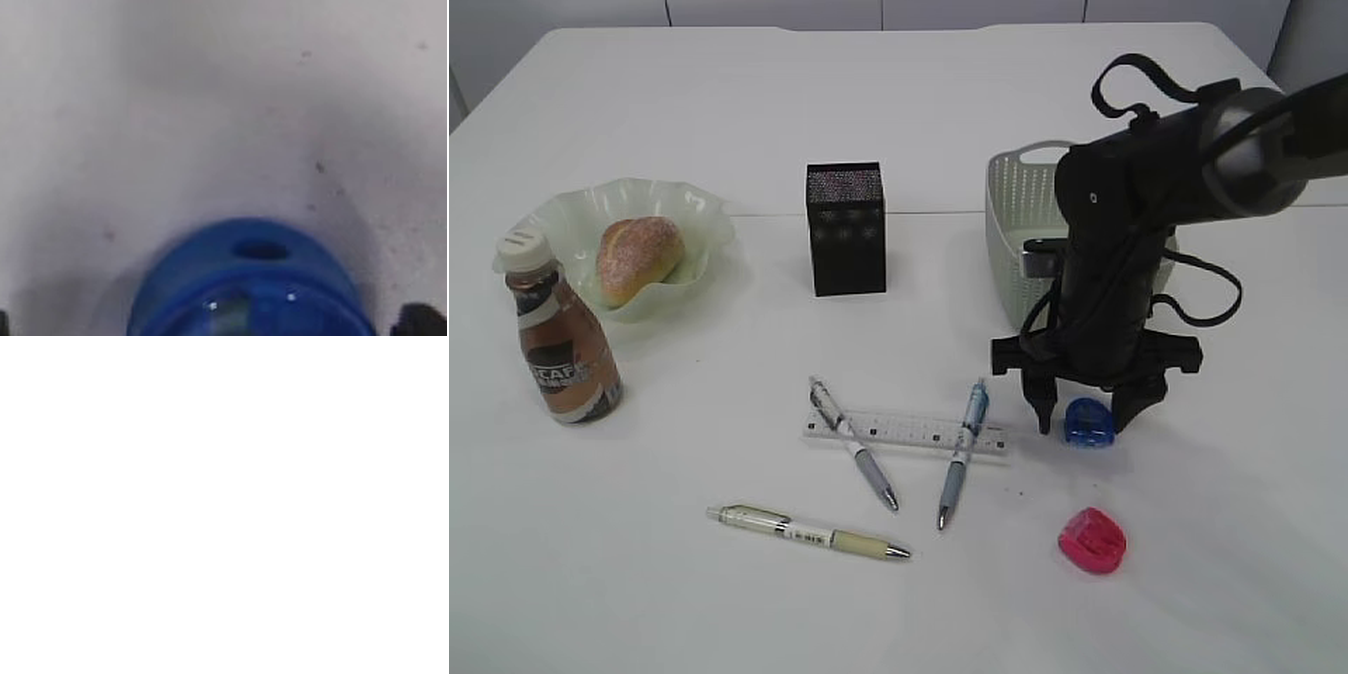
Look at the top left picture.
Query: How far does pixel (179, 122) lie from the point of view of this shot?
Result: 12.0 centimetres
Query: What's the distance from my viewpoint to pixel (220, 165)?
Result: 12.3 centimetres
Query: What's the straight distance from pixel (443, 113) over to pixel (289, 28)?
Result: 2.6 centimetres
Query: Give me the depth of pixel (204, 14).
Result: 11.6 centimetres
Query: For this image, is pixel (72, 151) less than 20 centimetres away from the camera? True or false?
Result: True
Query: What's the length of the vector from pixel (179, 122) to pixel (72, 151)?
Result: 1.6 centimetres
